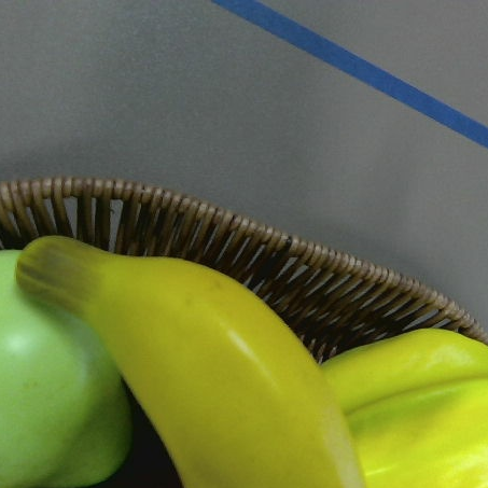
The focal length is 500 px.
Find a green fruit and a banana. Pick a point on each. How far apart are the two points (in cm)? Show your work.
Green fruit: at (11, 403), depth: about 12.9 cm
Banana: at (240, 404), depth: about 9.8 cm
Difference across the image: about 6.0 cm
Depth difference = 12.9 - 9.8 = 3.1 cm
Straight-line distance = sqrt(difference across the image^2 + depth difference^2) = sqrt(6.0^2 + 3.1^2) = 6.8 cm
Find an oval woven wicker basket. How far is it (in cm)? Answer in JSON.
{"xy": [343, 302], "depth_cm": 20.7}
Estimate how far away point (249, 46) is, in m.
0.22
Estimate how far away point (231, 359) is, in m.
0.10
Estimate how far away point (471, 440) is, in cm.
17.1
